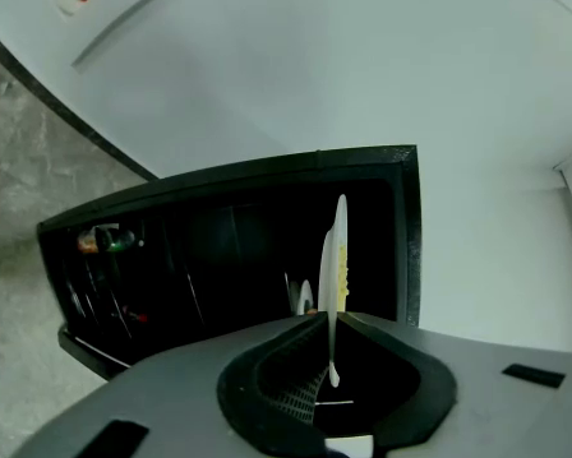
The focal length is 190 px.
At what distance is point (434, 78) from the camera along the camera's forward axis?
361 millimetres

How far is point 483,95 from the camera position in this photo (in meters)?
0.341

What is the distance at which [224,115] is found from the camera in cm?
52.6

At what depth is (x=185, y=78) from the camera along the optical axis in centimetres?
47.8

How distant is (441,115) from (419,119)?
0.300 ft

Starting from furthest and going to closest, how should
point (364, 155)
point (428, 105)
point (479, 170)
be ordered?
1. point (479, 170)
2. point (428, 105)
3. point (364, 155)

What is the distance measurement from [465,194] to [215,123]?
1037 mm

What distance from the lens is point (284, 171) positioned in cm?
20.6

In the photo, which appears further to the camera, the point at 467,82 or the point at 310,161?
the point at 467,82

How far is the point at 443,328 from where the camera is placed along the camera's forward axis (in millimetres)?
667

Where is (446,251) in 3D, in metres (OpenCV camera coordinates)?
(0.764, 0.124, 0.727)

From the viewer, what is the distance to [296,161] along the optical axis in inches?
7.85

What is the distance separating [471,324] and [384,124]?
1.022 m

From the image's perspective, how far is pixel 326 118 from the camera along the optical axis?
523 mm

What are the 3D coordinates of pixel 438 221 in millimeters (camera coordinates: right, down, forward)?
(679, -28, 692)

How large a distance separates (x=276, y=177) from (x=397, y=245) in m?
0.157

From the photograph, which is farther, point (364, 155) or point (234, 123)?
point (234, 123)
